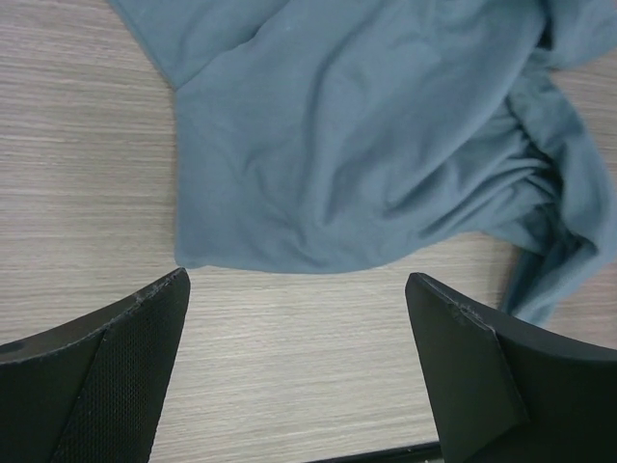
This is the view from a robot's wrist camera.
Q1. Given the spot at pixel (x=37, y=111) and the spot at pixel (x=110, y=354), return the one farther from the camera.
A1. spot at pixel (x=37, y=111)

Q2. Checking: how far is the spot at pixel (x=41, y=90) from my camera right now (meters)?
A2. 0.250

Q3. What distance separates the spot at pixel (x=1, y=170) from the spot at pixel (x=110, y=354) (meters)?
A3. 0.235

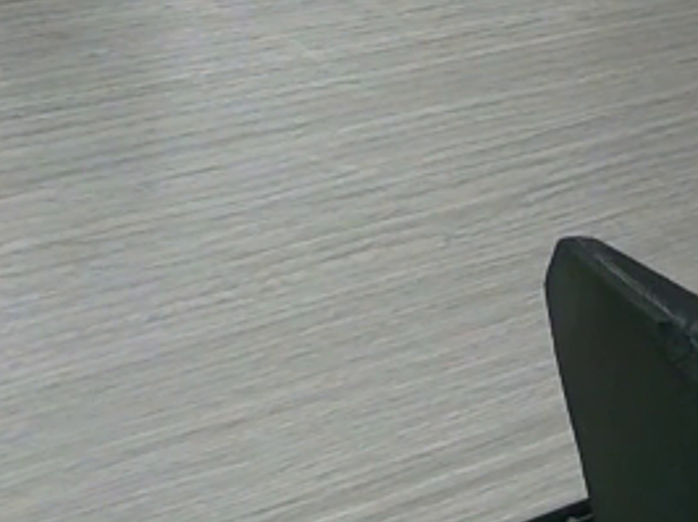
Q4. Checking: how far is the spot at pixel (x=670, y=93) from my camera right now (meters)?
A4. 0.366

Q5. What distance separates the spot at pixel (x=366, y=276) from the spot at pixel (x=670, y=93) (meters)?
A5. 0.131

